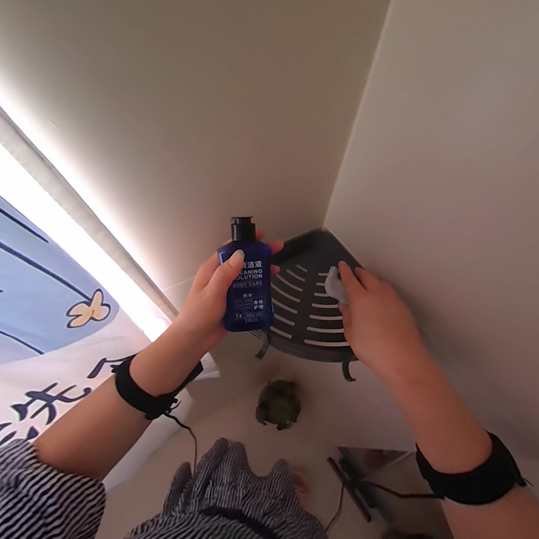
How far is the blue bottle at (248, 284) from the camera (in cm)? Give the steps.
Edges: (243, 217), (246, 331)
True size ≈ 12.8 cm
Size in the image = √((246 - 243)² + (331 - 217)²) = 114 px
Focal length ≈ 240 px
Depth = focal length · true size / size in the image = 240 · 12.8 / 114 = 26.9 cm
